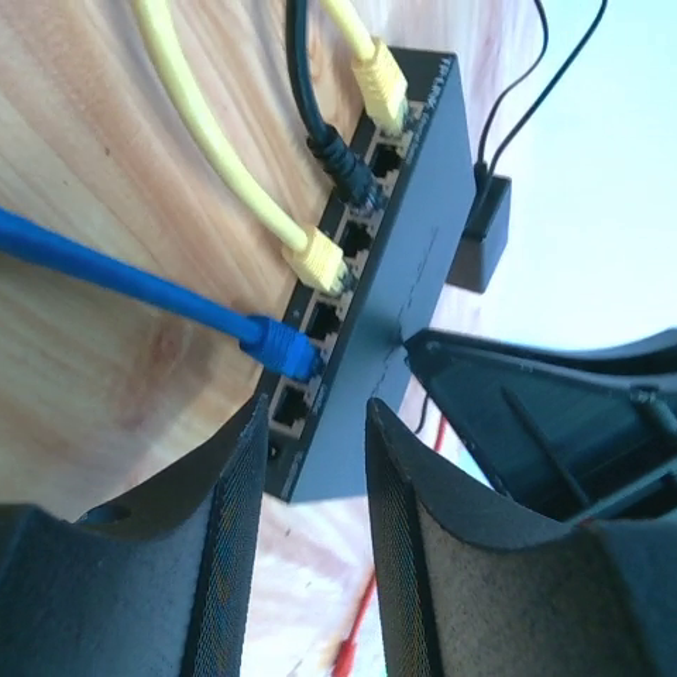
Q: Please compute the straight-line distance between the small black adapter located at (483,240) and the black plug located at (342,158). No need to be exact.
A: 18cm
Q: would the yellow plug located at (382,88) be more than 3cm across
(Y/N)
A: N
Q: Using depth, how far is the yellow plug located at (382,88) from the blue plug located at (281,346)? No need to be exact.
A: 8cm
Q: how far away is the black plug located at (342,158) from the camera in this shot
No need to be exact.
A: 16cm
